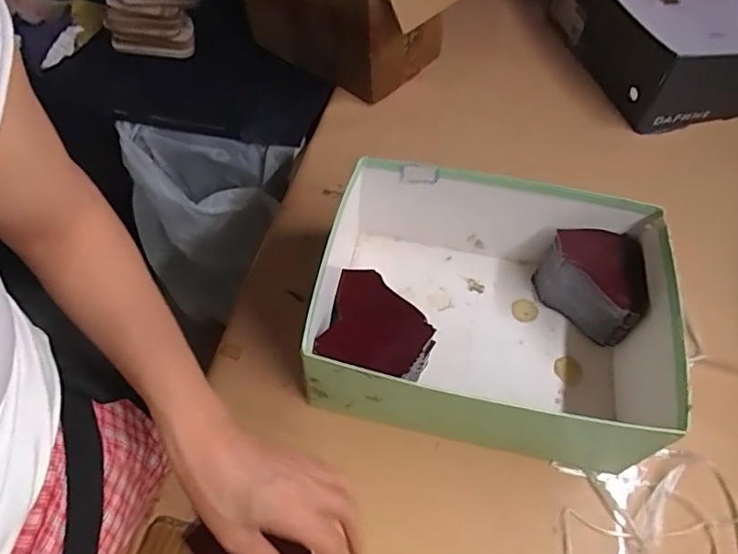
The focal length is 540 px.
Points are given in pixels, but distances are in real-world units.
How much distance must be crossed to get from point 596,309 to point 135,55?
792 millimetres

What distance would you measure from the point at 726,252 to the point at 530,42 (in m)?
0.433

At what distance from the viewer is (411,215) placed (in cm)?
59.4

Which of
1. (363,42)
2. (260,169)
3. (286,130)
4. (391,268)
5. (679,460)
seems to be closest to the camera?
(679,460)

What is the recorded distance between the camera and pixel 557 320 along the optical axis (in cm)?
58.1

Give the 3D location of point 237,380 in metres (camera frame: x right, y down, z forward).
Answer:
(-0.132, 0.103, 0.534)

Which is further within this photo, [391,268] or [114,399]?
[391,268]

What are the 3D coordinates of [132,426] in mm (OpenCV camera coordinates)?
(-182, 115, 407)

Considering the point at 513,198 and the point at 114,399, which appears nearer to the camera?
the point at 114,399

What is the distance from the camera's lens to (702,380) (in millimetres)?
546

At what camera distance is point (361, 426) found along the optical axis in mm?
523

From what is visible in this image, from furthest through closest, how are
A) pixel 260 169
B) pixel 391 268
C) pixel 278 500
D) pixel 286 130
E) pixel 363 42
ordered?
pixel 286 130, pixel 260 169, pixel 363 42, pixel 391 268, pixel 278 500

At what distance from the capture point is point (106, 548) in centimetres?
37.6

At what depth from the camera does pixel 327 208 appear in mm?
658

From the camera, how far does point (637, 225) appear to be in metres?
0.537

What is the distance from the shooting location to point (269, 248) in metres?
0.631

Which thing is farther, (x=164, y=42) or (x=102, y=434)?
(x=164, y=42)

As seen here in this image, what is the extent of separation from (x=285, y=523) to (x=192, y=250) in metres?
0.575

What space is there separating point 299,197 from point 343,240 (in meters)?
0.124

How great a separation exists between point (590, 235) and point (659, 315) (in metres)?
0.103

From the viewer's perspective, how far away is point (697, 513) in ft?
1.558

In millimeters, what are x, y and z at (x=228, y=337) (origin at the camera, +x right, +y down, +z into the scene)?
(-141, 61, 535)

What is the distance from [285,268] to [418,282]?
0.496ft
